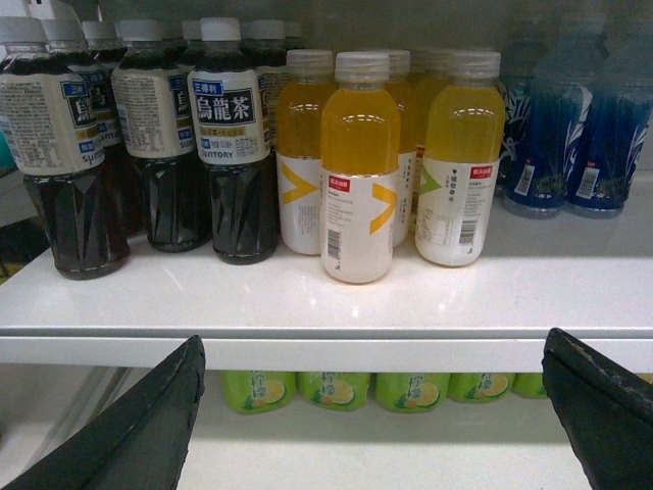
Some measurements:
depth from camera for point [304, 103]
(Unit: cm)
34.4 cm
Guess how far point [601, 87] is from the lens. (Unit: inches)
17.6 in
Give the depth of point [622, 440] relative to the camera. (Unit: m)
0.074 m
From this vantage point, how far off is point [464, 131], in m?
0.334 m
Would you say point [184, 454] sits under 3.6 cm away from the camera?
no
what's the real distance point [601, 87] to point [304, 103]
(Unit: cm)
34.2 cm
